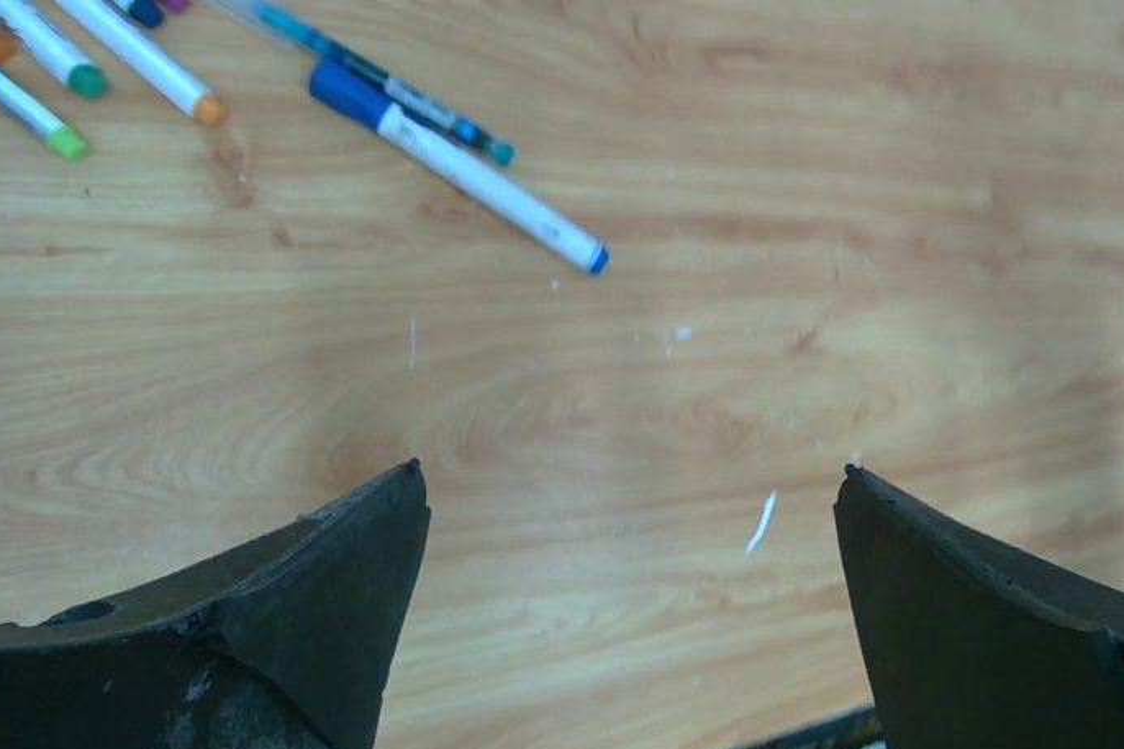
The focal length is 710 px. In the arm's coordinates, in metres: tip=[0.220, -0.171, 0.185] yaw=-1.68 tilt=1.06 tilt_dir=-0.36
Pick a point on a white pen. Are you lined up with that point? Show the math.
White pen: at (338, 89)
Going straight down, the gripper lands at: (469, 482)
Error right in the picture ≈ -0.064 m
Error up in the picture ≈ 0.159 m
Picture right, in the arm's axes = (cos(yaw), sin(yaw)) = (cos(-1.68), sin(-1.68)) = (-0.109, -0.994)
Picture up, in the arm's axes = (-sin(yaw), cos(yaw)) = (0.994, -0.109)
Move = error right * picture right + error up * picture up = -0.064 * (-0.109, -0.994) + 0.159 * (0.994, -0.109) = (0.165, 0.046) m
New position = tip + move = (0.220, -0.171) + (0.165, 0.046) = (0.385, -0.125) m
Distance to move = sqrt(0.165^2 + 0.046^2) = 0.171 m
Lined up (within 0.02 m)? 0.171 >= 0.02, so no
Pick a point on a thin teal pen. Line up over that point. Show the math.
Thin teal pen: at (425, 110)
Going straight down, the gripper lands at: (469, 482)
Error right in the picture ≈ -0.028 m
Error up in the picture ≈ 0.159 m
Picture right, in the arm's axes = (cos(yaw), sin(yaw)) = (cos(-1.68), sin(-1.68)) = (-0.109, -0.994)
Picture up, in the arm's axes = (-sin(yaw), cos(yaw)) = (0.994, -0.109)
Move = error right * picture right + error up * picture up = -0.028 * (-0.109, -0.994) + 0.159 * (0.994, -0.109) = (0.161, 0.011) m
New position = tip + move = (0.220, -0.171) + (0.161, 0.011) = (0.381, -0.160) m
Distance to move = sqrt(0.161^2 + 0.011^2) = 0.161 m
Lined up before the move (within 0.02 m)? 0.161 >= 0.02, so no
